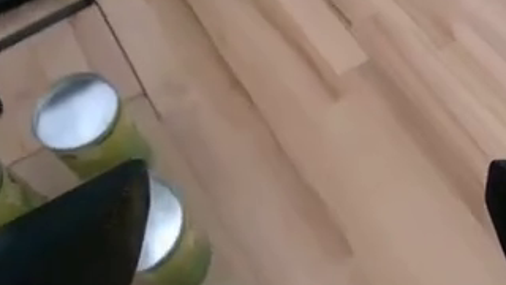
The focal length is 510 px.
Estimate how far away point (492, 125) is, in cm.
51.3
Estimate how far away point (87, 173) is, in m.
0.41
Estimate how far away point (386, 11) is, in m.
0.60
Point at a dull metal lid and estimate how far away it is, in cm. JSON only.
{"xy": [79, 105], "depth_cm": 39.5}
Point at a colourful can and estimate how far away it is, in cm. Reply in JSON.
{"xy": [174, 262], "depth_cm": 34.1}
